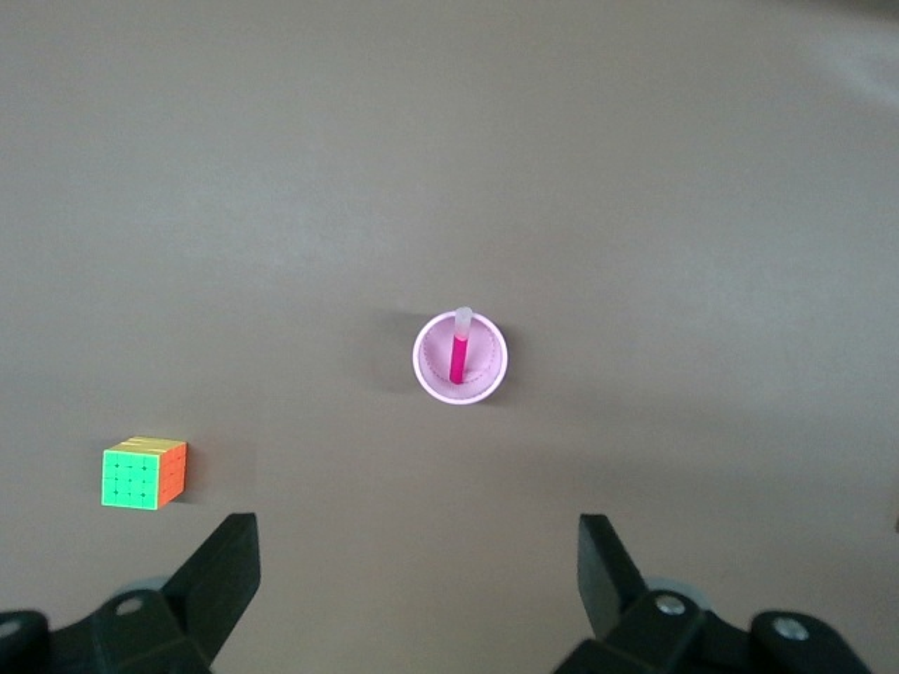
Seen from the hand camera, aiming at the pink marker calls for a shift up.
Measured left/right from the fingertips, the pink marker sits 2.0 centimeters right.
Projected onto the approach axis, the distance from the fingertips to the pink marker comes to 35.4 centimeters.
